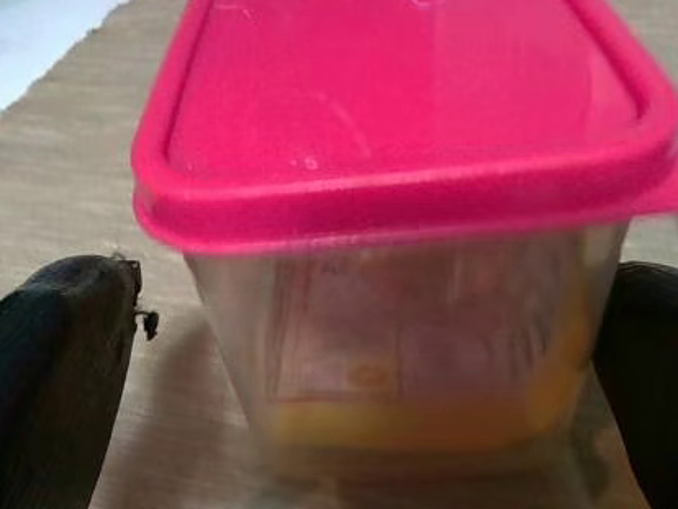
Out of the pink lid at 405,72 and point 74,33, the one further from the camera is point 74,33.
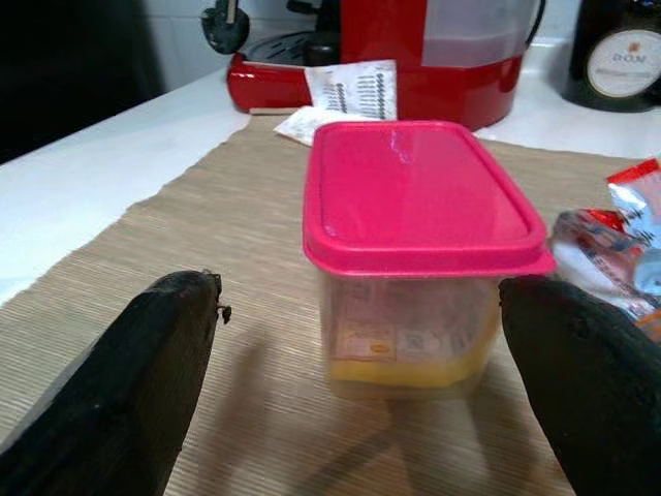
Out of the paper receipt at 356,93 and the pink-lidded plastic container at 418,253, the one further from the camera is the paper receipt.
